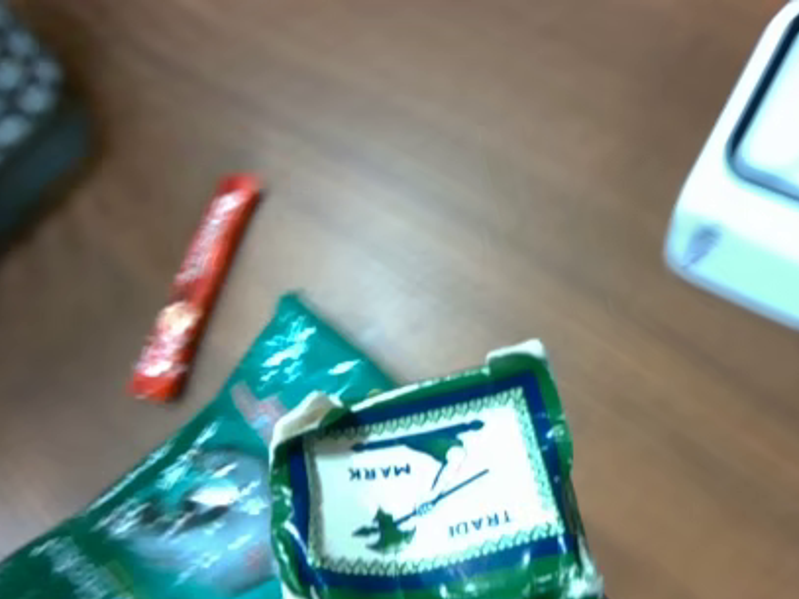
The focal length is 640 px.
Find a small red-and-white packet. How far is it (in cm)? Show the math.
Location: (161, 366)
Opposite edges: (149, 399), (239, 175)
Size in the image = sqrt((239 - 149)^2 + (399 - 175)^2) = 241 px
Real size: about 15.5 cm
Depth = focal length * real size / size in the image = 640 * 15.5 / 241 = 41.2 cm
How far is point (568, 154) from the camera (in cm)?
38.5
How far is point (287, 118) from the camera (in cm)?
44.2
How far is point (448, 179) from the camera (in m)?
0.397
